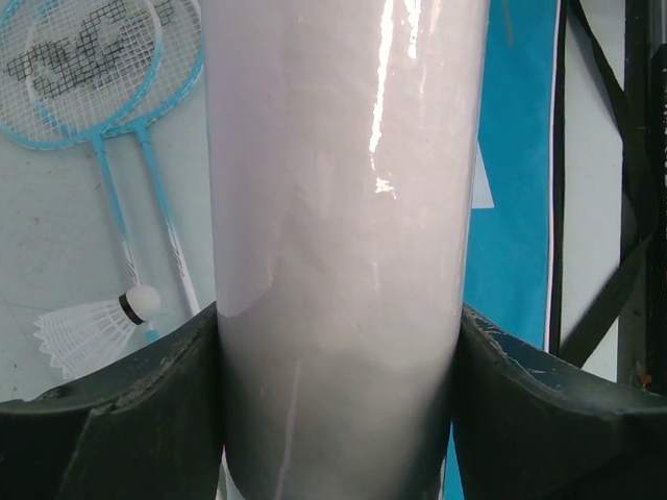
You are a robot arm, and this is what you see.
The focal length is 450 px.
> If this image were projected onto a see-through screen, is the white shuttlecock on the right or left for viewers on the projector's side? Return JSON.
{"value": "left"}
> Suppose the long white tube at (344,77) gets carried past the white shuttlecock to its far side. Would it go left or right across the image? Return JSON.
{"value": "left"}
> Dragging both straight at the camera, does the long white tube reach it before the white shuttlecock? Return JSON.
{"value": "yes"}
> If the two objects were actually the same size, which would look bigger in the image, the long white tube or the white shuttlecock? Return JSON.
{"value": "the long white tube"}
